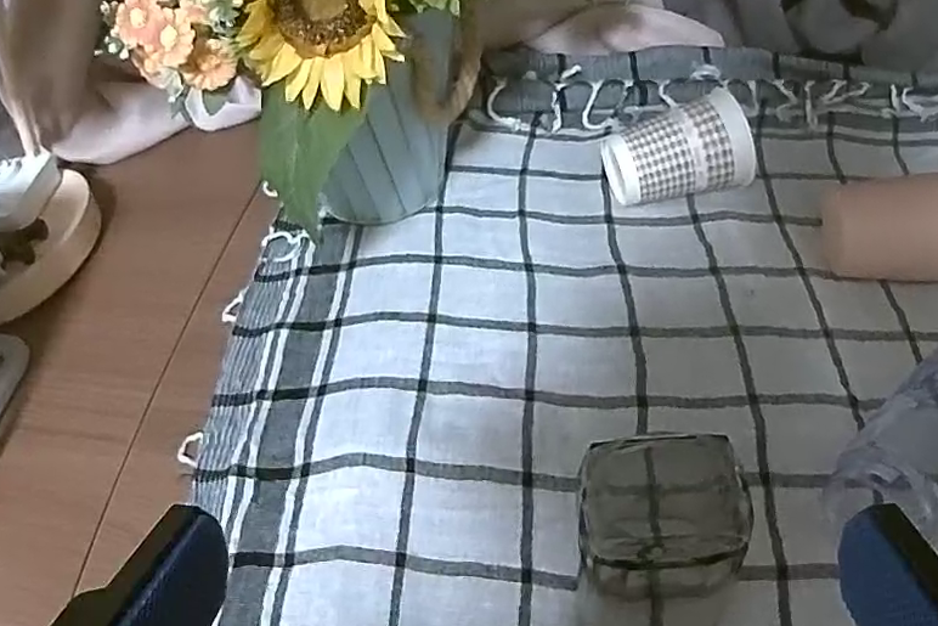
Which side edge of the image, left or right, would the white cup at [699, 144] reach if pushed sideways along the longest route out?
(A) left (B) right
(A) left
Suppose the image is mirrored so that its top and bottom trade places. Is the white cup then on the right or left side?
(A) right (B) left
(A) right
